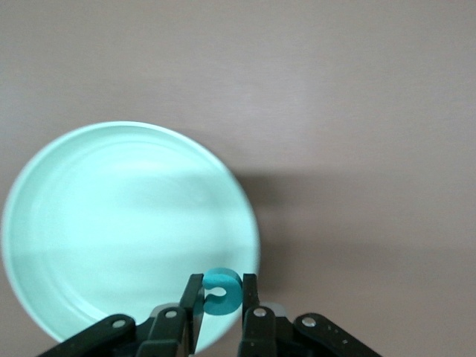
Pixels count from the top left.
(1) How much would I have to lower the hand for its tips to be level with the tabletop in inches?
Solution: 3.1 in
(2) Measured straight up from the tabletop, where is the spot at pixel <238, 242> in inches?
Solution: 0.6 in
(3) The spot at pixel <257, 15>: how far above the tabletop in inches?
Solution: 0.0 in
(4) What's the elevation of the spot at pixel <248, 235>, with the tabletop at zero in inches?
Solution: 0.8 in
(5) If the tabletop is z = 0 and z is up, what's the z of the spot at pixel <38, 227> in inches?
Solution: 0.7 in
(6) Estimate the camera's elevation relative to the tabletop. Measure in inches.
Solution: 9.2 in
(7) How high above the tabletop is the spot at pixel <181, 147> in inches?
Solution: 0.7 in
